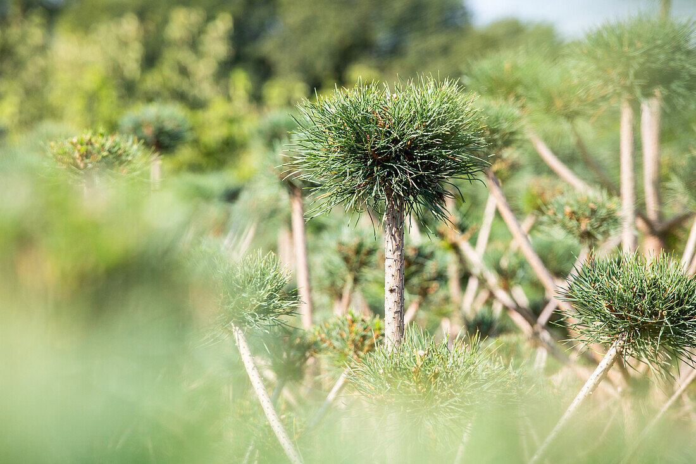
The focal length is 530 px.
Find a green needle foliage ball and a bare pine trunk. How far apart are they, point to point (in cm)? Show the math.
Green needle foliage ball: pixel (389, 144), depth ≈ 70.7 cm
Bare pine trunk: pixel (652, 170), depth ≈ 130.2 cm
Gap in the image plane ≈ 69.7 cm
Depth gap = 130.2 - 70.7 = 59.5 cm
Total distance = sqrt(gap in the image plane^2 + depth gap^2) = sqrt(69.7^2 + 59.5^2) = 91.6 cm
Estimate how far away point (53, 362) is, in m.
0.51
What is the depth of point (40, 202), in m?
0.52
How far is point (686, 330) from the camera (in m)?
0.71
